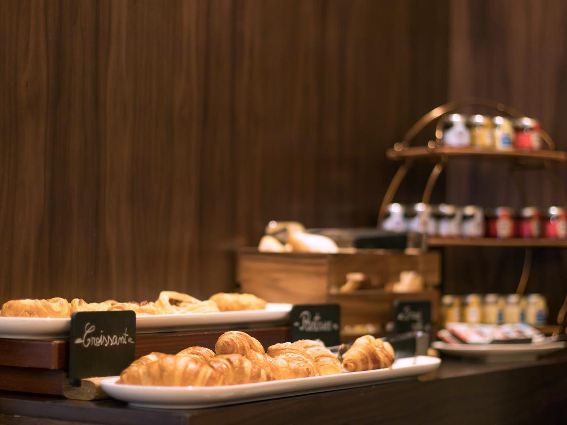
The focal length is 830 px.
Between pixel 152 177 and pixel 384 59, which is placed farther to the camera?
pixel 384 59

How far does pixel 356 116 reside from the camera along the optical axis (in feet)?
8.81

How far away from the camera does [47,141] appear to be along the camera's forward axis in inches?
69.0

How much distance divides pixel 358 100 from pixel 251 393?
1.56m

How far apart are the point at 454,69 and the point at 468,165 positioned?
1.26 feet

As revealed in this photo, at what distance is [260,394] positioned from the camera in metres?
1.33

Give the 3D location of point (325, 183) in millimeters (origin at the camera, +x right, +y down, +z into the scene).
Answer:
(130, -90, 2575)

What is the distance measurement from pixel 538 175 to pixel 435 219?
63cm

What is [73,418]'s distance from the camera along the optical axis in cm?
131

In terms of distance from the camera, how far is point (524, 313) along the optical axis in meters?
2.73

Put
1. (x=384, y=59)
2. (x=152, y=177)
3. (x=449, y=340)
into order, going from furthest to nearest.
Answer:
(x=384, y=59) → (x=449, y=340) → (x=152, y=177)

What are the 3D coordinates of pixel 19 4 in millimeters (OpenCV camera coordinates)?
(-539, -424, 1698)

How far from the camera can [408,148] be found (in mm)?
2770

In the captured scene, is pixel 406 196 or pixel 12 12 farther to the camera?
pixel 406 196

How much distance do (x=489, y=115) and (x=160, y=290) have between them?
1621 millimetres

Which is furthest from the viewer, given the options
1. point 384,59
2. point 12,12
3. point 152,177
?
point 384,59

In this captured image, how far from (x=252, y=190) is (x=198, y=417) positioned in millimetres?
1156

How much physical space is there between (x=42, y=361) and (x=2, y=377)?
155 millimetres

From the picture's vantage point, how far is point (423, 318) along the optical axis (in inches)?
87.7

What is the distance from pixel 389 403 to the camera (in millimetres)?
1634

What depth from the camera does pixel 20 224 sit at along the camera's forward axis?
1.70m

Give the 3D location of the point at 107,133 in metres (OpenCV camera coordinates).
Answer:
(-0.40, -0.18, 1.89)

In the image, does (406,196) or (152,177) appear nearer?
(152,177)
